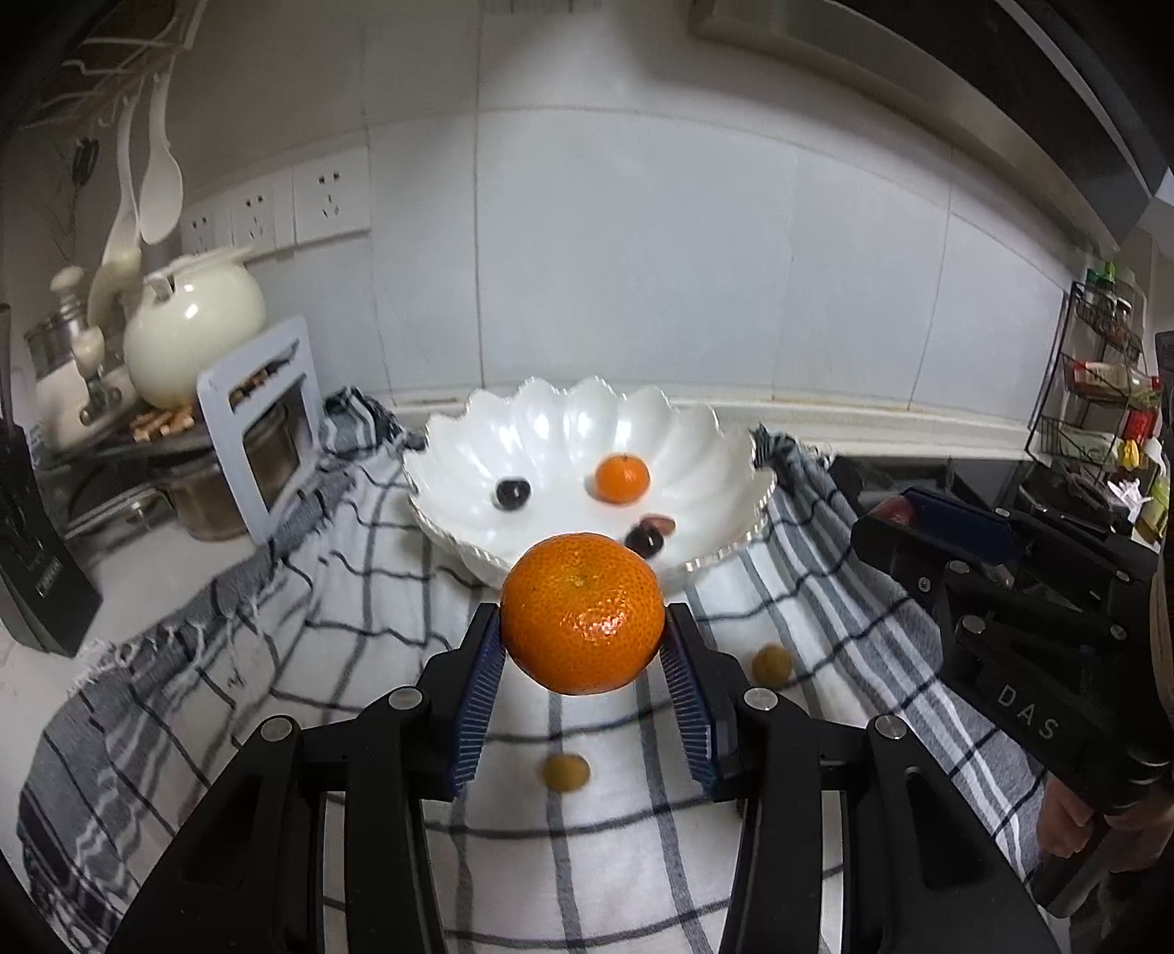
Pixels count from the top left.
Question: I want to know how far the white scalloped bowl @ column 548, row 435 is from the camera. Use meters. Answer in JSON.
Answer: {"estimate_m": 0.443}

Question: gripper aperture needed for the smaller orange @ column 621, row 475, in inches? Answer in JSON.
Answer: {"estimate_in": 1.8}

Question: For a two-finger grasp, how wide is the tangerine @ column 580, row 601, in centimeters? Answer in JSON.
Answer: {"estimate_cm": 4.1}

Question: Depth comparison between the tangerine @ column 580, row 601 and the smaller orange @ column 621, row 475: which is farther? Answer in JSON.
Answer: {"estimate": "smaller orange"}

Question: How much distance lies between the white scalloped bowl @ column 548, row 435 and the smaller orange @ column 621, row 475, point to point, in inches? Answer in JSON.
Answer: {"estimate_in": 4.1}

